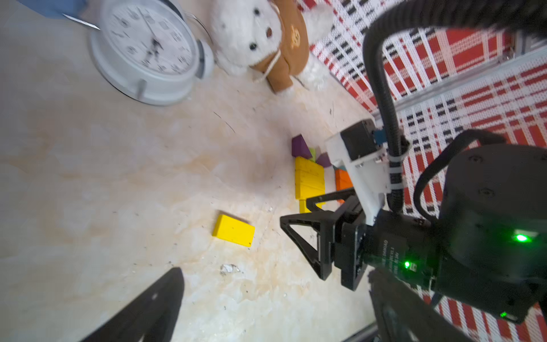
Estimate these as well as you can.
pixel [91, 291] distance to camera: 18.5 cm
the clock located at [148, 50] compared to pixel [457, 87], nearer: The clock located at [148, 50]
more distant of pixel [116, 104] / pixel [357, 294]: Pixel [357, 294]
lens-to-pixel [102, 76] distance: 22.6 cm
d(pixel [457, 87], the clock located at [148, 50]): 97.5 cm
camera range to pixel [205, 133]: 29.9 cm
lens-to-pixel [129, 38] distance: 21.6 cm
